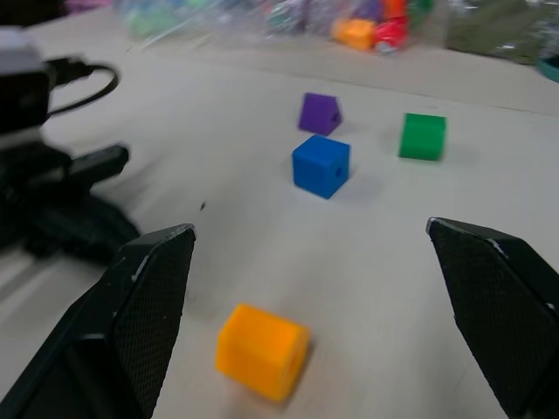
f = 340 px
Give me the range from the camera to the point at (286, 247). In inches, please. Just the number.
8
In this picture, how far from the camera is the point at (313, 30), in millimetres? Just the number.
501
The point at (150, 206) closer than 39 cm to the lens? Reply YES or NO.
YES
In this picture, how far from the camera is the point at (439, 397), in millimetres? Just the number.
130
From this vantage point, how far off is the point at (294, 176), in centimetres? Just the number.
24
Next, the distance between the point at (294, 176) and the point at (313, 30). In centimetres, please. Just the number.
35
